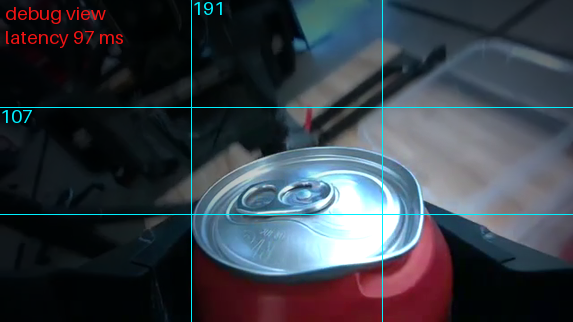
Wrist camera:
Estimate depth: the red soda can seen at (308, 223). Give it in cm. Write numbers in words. Eight centimetres
